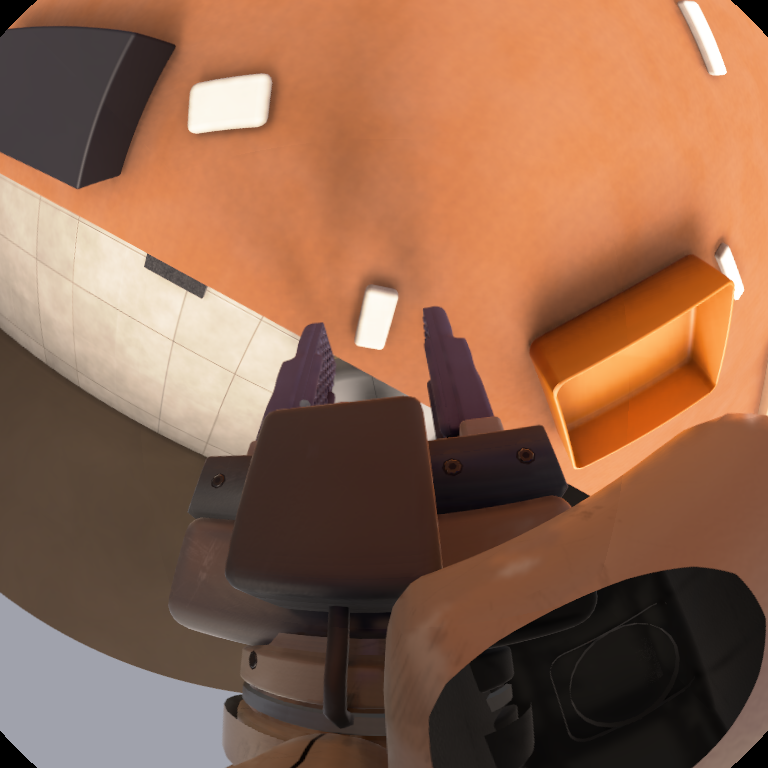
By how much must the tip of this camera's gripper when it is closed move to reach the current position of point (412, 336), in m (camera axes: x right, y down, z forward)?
(0.021, -0.005, 0.030)

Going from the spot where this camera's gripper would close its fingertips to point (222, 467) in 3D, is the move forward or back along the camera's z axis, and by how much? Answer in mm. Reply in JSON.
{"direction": "back", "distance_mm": 80}

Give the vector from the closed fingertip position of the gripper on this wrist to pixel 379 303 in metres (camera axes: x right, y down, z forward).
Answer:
(0.001, -0.019, 0.005)

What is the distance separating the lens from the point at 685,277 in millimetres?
125

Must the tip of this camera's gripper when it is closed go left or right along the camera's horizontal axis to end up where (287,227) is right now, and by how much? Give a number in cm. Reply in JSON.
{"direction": "left", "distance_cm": 4.5}

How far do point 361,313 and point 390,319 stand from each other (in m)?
0.02

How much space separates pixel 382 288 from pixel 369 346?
0.04 metres

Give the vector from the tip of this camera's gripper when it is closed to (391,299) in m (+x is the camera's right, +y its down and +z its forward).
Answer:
(0.008, -0.021, 0.004)

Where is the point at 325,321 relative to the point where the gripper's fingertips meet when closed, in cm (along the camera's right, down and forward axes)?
(-3.1, -1.3, 2.2)

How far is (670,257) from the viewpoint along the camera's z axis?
138mm

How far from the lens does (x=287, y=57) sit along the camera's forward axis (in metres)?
0.08

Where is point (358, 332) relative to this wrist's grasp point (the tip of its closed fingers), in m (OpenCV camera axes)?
(-0.011, -0.006, 0.018)

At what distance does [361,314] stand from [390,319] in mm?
16

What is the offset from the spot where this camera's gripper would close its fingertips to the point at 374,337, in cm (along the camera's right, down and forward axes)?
(-0.2, -0.3, 1.9)

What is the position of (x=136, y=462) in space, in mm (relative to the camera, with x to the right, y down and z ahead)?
(-1270, 403, 1213)

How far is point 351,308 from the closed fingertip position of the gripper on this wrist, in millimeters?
30

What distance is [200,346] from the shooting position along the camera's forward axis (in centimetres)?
103.7

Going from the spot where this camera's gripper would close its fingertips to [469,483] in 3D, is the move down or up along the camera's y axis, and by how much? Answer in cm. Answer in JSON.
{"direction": "down", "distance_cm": 4.5}

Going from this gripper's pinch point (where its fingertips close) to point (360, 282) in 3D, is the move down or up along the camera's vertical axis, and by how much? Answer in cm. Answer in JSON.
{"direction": "up", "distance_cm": 3.1}

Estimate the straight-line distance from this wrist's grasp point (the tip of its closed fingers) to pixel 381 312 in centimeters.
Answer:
1.8
